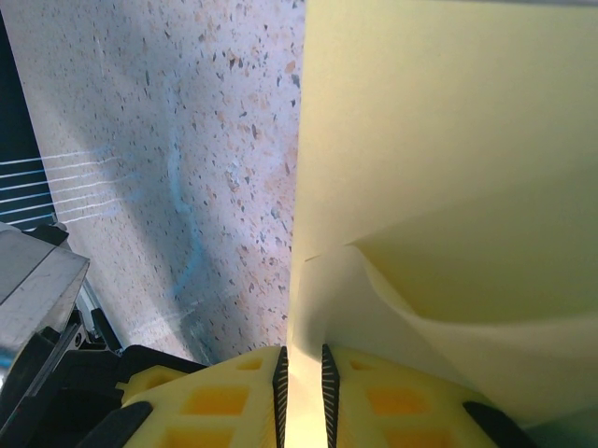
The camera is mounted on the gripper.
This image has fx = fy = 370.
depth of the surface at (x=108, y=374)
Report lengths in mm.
137 mm.
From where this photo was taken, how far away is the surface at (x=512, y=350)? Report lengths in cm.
5.8 cm.
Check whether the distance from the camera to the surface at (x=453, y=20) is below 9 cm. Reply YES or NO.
YES.
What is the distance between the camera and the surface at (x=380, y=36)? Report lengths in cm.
6.0 cm.
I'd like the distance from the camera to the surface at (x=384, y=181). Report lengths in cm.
6.7 cm.
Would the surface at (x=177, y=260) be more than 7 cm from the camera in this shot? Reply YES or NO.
YES.
